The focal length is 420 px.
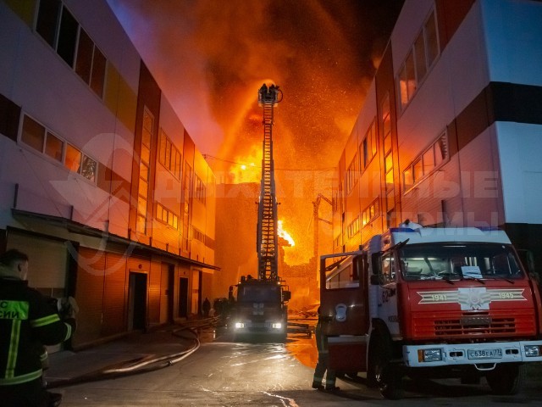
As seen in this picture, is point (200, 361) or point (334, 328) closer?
point (334, 328)

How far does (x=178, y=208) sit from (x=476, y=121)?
16.8 metres

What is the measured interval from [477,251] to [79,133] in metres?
11.0

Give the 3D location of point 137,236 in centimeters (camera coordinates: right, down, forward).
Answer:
(-538, 132, 1708)

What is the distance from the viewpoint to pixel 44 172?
10.6 metres

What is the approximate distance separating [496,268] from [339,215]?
26044 millimetres

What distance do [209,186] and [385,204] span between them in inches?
710

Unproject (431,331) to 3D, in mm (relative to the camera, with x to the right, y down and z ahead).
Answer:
(2166, 1720, 5711)

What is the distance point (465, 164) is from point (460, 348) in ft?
21.9

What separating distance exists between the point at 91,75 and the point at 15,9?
3802 mm

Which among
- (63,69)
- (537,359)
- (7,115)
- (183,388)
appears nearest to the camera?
(537,359)

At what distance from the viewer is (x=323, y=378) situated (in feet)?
27.4

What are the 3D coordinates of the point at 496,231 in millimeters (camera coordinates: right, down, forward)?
(3630, 456, 6805)

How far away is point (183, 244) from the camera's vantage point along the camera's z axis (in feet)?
81.2

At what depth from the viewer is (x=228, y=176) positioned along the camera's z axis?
48688 mm

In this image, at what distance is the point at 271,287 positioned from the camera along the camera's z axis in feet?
53.2

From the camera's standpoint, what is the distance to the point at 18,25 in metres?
9.51

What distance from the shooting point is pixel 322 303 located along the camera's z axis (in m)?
7.84

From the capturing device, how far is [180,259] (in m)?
20.8

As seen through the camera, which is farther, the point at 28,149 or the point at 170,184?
the point at 170,184

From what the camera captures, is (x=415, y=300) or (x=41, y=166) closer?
(x=415, y=300)

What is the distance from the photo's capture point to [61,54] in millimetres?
11570

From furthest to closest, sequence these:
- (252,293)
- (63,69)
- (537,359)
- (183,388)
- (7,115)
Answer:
(252,293) > (63,69) > (7,115) > (183,388) > (537,359)
